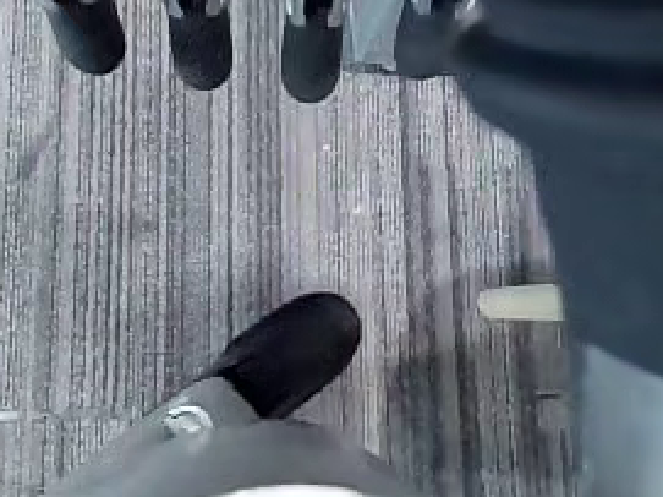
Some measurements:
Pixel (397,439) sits 56.8 centimeters from the camera.
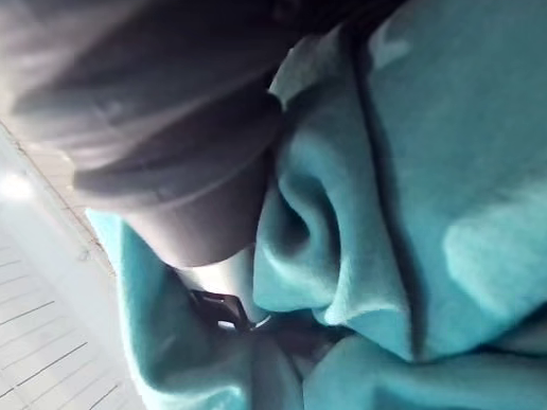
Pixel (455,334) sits 6.2 centimeters from the camera.
